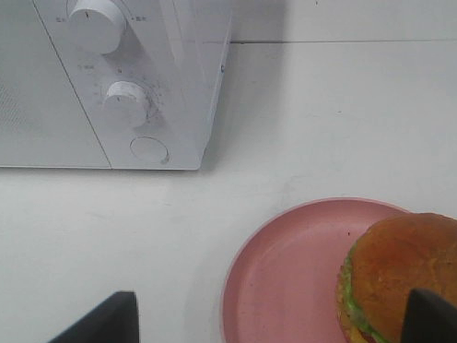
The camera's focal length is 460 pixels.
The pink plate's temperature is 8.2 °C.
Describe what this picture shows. A burger sits on a pink plate at the lower right, on a pale surface. At the upper left is a light grey, box-like object with round knobs on its front. Two dark gripper tips poke in at the bottom edge.
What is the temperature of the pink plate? 8.2 °C
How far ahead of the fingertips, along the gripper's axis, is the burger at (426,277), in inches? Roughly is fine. around 6 inches
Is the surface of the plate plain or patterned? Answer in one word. Plain
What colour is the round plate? Pink
